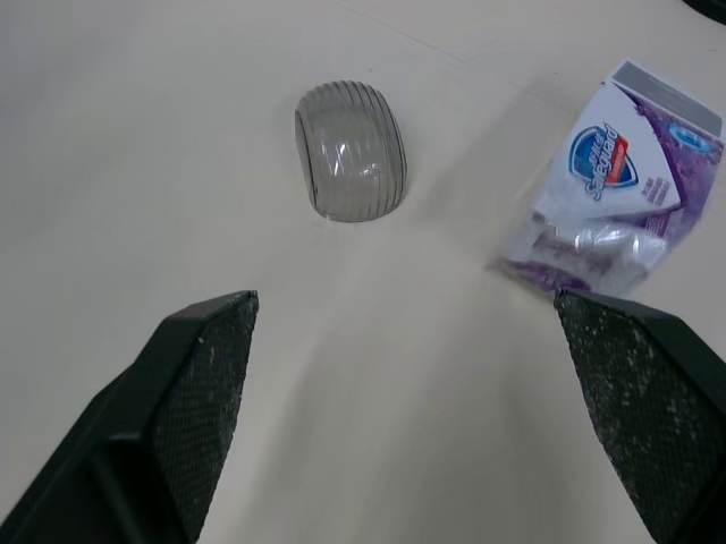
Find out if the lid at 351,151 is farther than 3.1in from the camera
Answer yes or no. Yes
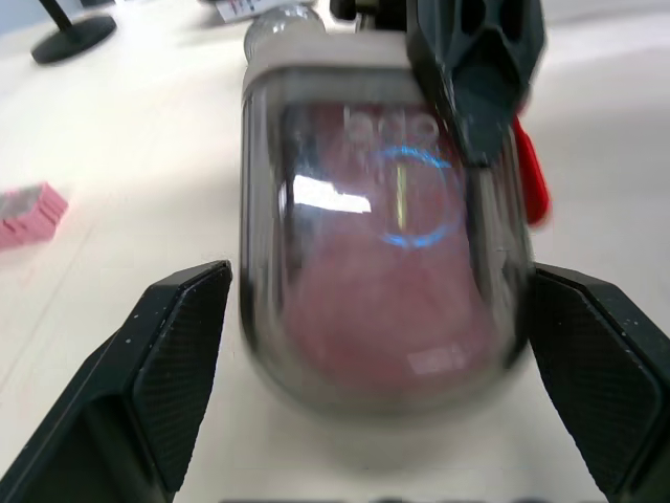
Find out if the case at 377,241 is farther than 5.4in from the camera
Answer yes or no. No
